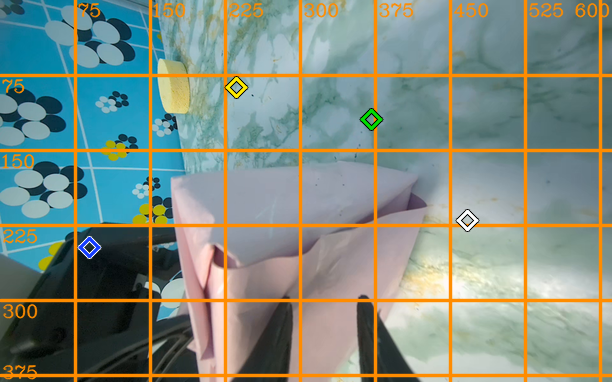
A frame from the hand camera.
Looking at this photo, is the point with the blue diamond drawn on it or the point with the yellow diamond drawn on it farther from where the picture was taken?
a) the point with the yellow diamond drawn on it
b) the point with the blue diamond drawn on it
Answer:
a)
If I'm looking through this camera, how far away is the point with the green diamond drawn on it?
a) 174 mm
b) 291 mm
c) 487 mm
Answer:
a)
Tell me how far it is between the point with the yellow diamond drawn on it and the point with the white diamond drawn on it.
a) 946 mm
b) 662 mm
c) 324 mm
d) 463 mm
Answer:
c)
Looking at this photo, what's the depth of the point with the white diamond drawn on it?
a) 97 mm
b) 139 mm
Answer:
b)
